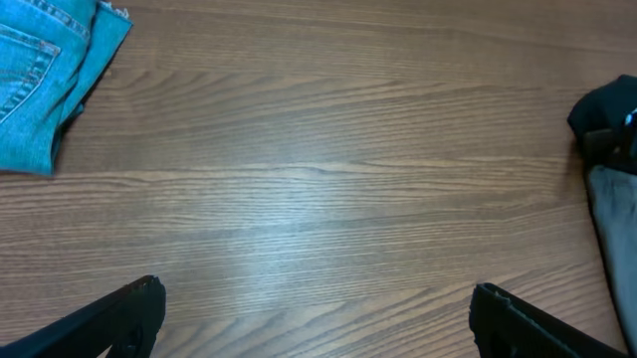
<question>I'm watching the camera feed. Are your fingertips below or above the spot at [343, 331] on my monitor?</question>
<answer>Above.</answer>
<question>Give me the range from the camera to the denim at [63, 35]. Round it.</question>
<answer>0.32m.</answer>
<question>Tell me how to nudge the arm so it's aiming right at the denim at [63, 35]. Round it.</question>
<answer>0.26m left; 0.06m up.</answer>
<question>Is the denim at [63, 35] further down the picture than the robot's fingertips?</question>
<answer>No.</answer>
